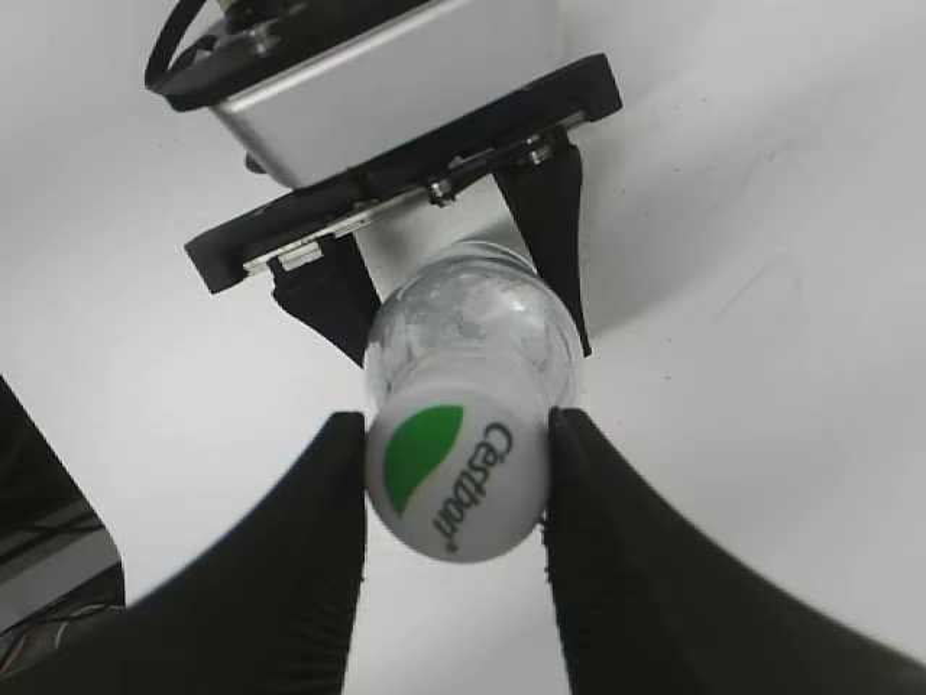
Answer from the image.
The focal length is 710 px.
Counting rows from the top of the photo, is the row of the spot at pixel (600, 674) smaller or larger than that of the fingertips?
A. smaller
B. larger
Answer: B
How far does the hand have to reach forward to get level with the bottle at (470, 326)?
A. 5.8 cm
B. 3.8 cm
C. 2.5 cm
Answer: B
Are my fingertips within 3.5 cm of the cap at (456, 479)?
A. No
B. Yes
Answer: B
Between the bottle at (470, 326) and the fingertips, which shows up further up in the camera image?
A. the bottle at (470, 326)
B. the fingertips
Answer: A
